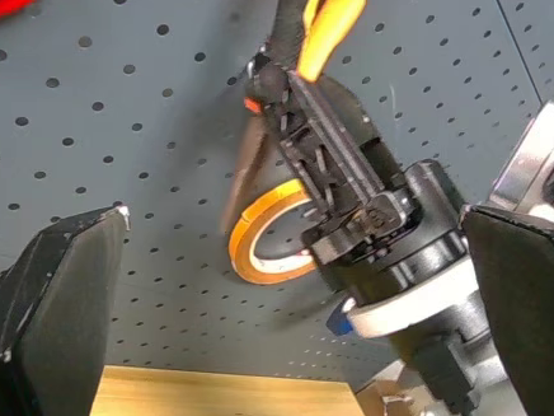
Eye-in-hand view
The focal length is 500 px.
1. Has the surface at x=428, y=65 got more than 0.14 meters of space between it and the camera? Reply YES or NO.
YES.
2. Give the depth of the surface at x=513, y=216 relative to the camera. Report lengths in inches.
~3.8 inches.
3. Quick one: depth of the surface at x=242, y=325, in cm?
~43.7 centimeters.
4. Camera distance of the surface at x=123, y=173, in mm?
~265 millimeters.
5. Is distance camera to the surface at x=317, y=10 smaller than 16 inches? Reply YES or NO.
YES.
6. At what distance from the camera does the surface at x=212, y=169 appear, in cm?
~29.1 centimeters.
